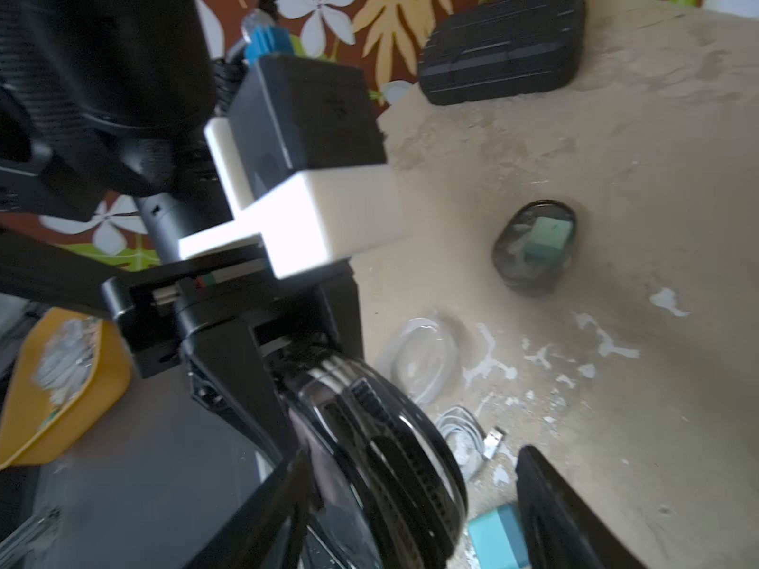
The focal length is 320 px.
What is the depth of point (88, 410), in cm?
57.6
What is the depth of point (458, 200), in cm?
47.1
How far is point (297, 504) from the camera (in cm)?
8.4
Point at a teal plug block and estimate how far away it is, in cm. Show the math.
Position in the image: (550, 232)
Edges: (543, 258), (553, 218)
Span in the image = √((553 − 543)² + (258 − 218)²) = 41 px
Physical span ≈ 4.5 cm
Depth = focal length × physical span / span in the image = 320 × 4.5 / 41 = 35.1 cm
